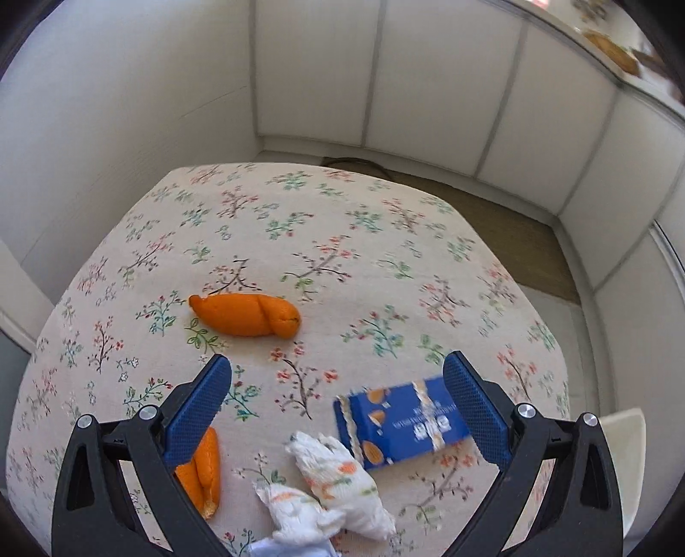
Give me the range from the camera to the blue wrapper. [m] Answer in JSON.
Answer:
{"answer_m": 0.156}
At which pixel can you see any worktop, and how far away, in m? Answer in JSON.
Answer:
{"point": [385, 206], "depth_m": 0.304}
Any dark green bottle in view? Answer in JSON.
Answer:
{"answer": false}
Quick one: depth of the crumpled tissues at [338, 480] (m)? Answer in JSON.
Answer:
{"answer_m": 0.124}
